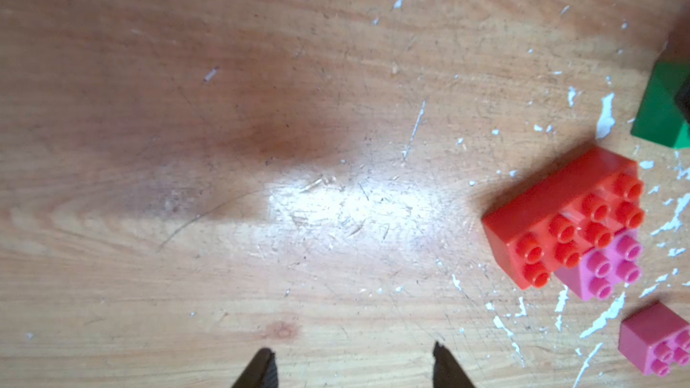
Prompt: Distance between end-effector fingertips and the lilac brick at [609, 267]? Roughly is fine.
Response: I'd put it at 13 cm.

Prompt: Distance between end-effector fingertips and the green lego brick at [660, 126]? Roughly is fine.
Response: I'd put it at 16 cm.

